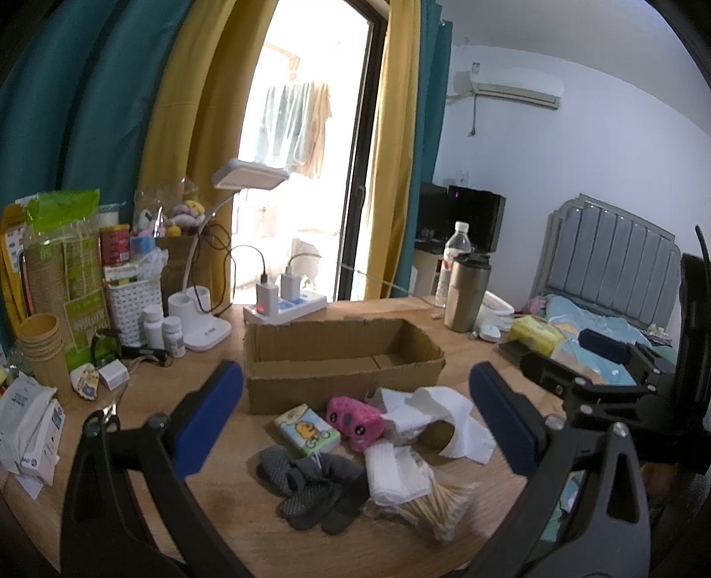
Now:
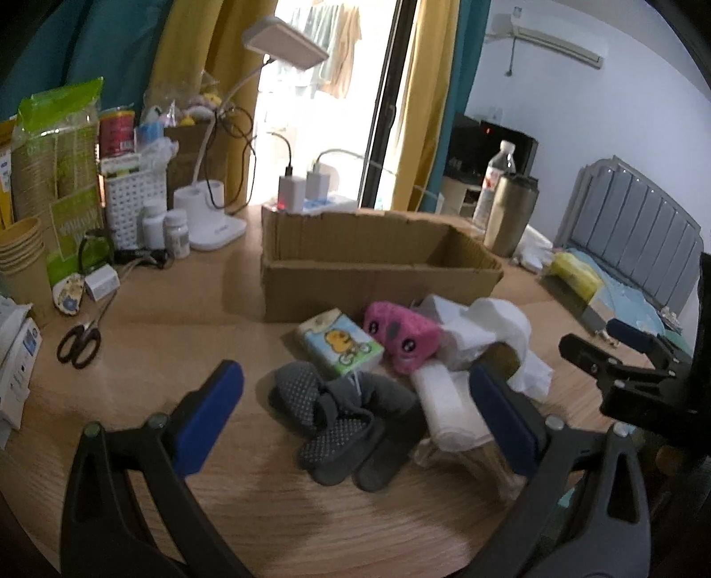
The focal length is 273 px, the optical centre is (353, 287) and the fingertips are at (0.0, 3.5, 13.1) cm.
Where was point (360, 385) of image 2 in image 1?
[320, 461]
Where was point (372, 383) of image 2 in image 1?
[328, 460]
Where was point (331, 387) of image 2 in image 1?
[298, 464]
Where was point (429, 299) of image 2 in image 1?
[378, 391]
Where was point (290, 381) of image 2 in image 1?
[270, 459]
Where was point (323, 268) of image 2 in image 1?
[291, 378]
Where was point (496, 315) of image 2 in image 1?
[432, 401]
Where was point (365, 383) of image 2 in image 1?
[324, 461]
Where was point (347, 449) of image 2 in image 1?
[314, 505]
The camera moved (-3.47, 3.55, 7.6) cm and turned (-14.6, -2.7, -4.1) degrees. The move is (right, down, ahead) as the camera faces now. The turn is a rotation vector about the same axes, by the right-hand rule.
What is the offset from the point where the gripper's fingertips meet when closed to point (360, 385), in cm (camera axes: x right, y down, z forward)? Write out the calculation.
Match in image 1: (320, 461)
Lens distortion: too large to triangulate
Estimated depth ~ 18.0 cm
Right of the camera ~ 0.5 cm
Down from the camera ~ 6.7 cm
From the fingertips = (right, down, depth) - fingertips = (0.5, 6.7, 18.0) - (0.0, 3.5, 13.1) = (0.5, 3.2, 4.9) cm
Between the fingers? no
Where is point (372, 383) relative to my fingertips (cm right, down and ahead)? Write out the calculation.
Match in image 1: (328, 460)
Lens distortion: too large to triangulate
Estimated depth ~ 18.3 cm
Right of the camera ~ 1.3 cm
Down from the camera ~ 6.8 cm
From the fingertips = (right, down, depth) - fingertips = (1.3, 6.8, 18.3) - (0.0, 3.5, 13.1) = (1.3, 3.3, 5.2) cm
Between the fingers? no
